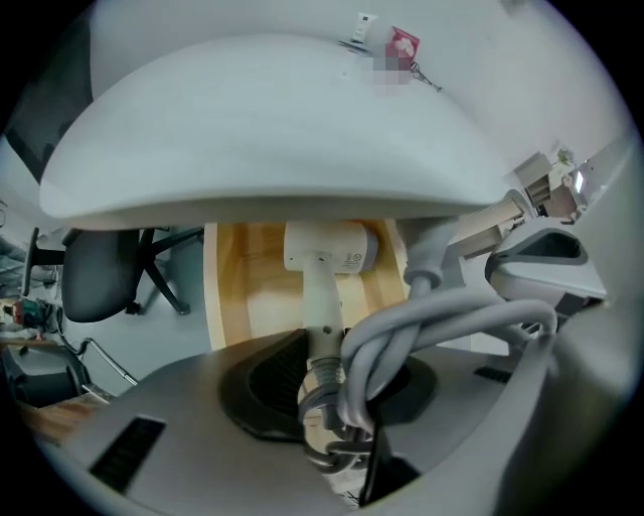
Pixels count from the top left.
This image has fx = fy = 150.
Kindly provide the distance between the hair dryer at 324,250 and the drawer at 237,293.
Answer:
Best guess: 129 millimeters.
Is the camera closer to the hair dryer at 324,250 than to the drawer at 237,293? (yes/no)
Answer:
Yes.
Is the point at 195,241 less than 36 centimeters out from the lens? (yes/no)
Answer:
No.
